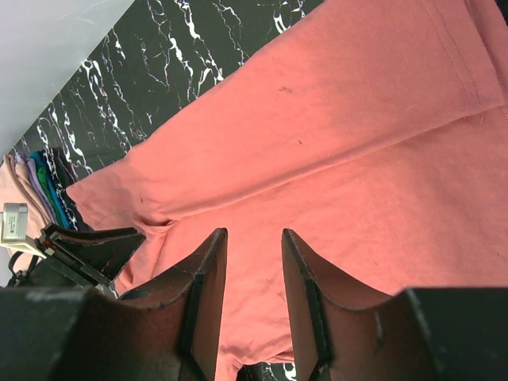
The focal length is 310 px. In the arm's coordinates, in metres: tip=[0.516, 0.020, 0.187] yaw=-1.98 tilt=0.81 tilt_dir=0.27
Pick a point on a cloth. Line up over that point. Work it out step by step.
Cloth: pixel (357, 138)
Going straight down, the gripper lands at: (357, 173)
Gap right in the image ≈ -0.003 m
Gap up in the image ≈ 0.032 m
Image right, in the arm's axes = (cos(yaw), sin(yaw)) = (cos(-1.98), sin(-1.98)) = (-0.398, -0.917)
Image up, in the arm's axes = (-sin(yaw), cos(yaw)) = (0.917, -0.398)
Move = gap right · image right + gap up · image up = -0.003 · (-0.398, -0.917) + 0.032 · (0.917, -0.398) = (0.031, -0.010) m
Goal = tip + move = (0.516, 0.020) + (0.031, -0.010) = (0.547, 0.010) m
Length of the move = √(0.031² + (-0.010)²) = 0.033 m
Lined up already (within 0.02 m)? 0.033 ≥ 0.02, so no
